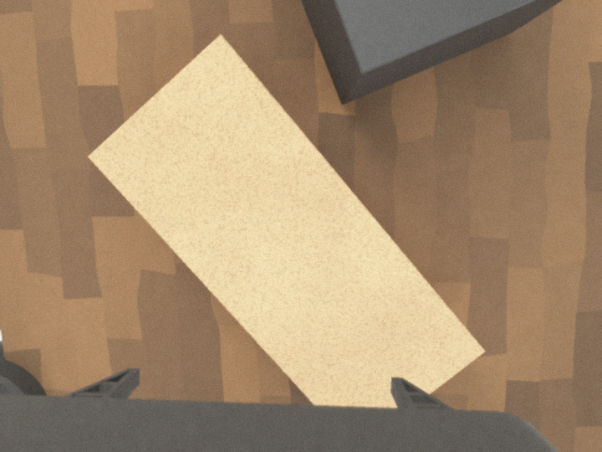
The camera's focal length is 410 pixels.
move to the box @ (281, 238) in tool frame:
0.1 centimeters to the right, 3.9 centimeters up and 10.0 centimeters forward
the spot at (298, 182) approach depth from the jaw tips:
9.8 centimeters
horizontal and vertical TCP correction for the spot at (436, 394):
11.7 centimeters to the right and 9.1 centimeters down
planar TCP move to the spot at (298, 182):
1.1 centimeters to the right and 7.1 centimeters up
